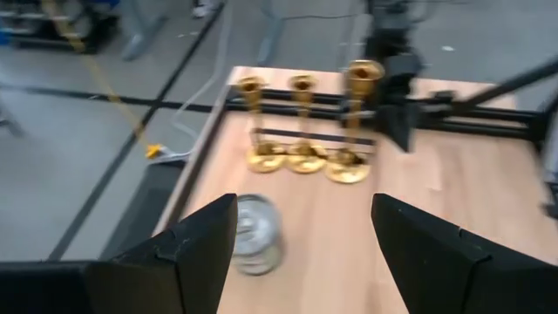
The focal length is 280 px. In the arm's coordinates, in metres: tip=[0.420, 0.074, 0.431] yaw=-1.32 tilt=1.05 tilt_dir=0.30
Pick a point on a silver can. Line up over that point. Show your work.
Silver can: at (257, 231)
Spot straight below the gripper: below the image
Error right in the image ≈ -0.055 m
Error up in the image ≈ 0.087 m
Image right, in the arm's axes = (cos(yaw), sin(yaw)) = (cos(-1.32), sin(-1.32)) = (0.248, -0.969)
Image up, in the arm's axes = (-sin(yaw), cos(yaw)) = (0.969, 0.248)
Move = error right × image right + error up × image up = -0.055 × (0.248, -0.969) + 0.087 × (0.969, 0.248) = (0.071, 0.075) m
Goal = tip + move = (0.420, 0.074) + (0.071, 0.075) = (0.491, 0.149) m
Distance to move = √(0.071² + 0.075²) = 0.103 m
Lined up before the move (within 0.02 m)? 0.103 ≥ 0.02, so no
